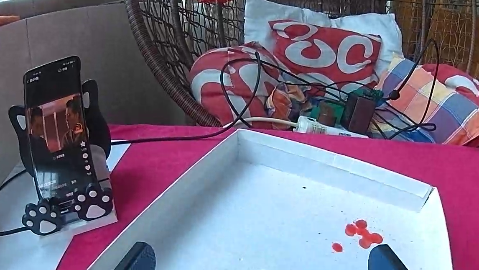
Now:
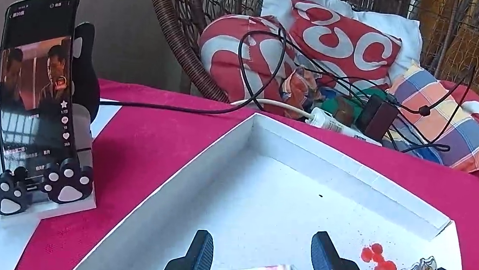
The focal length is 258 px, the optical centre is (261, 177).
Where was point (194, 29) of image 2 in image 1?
[183, 68]
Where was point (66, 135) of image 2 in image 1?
[88, 167]
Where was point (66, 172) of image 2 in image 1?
[91, 193]
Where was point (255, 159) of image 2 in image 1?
[245, 167]
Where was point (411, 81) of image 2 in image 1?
[394, 72]
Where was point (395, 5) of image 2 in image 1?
[368, 3]
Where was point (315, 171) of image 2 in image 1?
[297, 168]
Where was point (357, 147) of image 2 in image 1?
[339, 142]
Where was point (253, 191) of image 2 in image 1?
[244, 192]
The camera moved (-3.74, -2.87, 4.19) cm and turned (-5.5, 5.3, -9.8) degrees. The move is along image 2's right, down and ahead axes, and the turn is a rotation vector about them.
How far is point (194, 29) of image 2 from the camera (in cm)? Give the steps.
Same point in image 1: (183, 68)
Lens distortion: too large to triangulate
Estimated depth ≈ 39.3 cm
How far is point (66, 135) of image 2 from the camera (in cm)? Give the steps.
Same point in image 1: (88, 167)
Lens distortion: too large to triangulate
Estimated depth ≈ 15.2 cm
